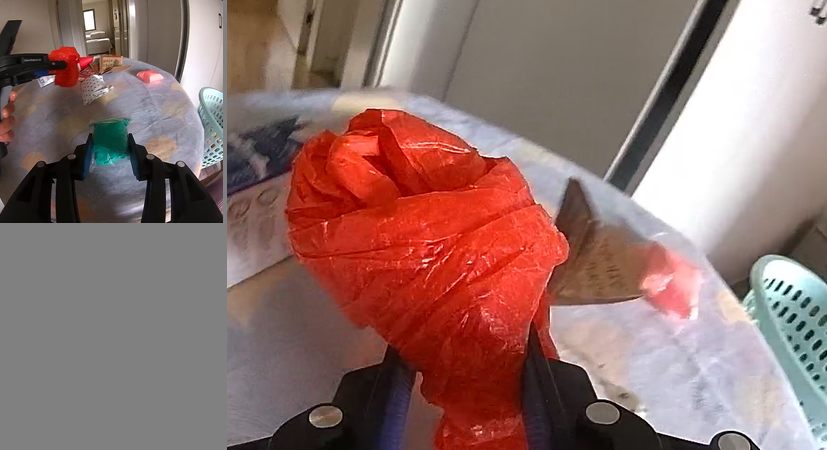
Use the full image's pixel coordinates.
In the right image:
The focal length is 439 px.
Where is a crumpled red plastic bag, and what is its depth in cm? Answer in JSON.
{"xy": [424, 238], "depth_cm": 9.6}
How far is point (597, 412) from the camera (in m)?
0.07
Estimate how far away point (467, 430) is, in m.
0.11
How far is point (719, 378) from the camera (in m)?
0.24
